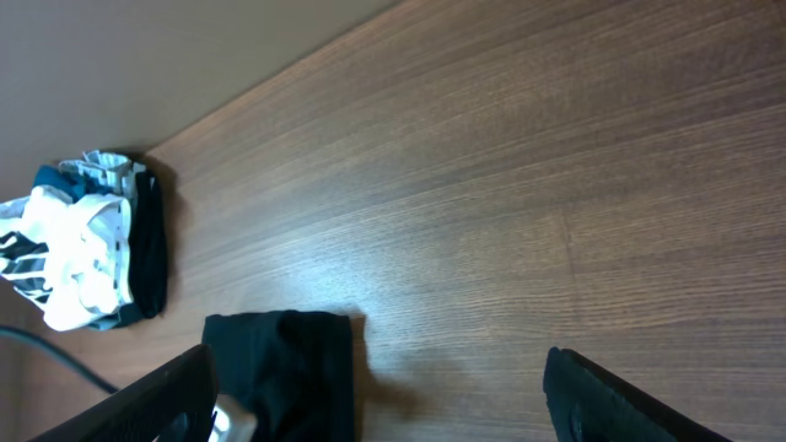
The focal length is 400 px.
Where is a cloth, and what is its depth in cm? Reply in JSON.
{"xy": [64, 249], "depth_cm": 56.6}
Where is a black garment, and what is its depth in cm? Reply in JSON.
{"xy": [283, 350], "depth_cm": 41.4}
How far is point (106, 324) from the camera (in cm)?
61.7
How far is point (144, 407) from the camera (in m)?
0.07
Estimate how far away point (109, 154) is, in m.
0.66
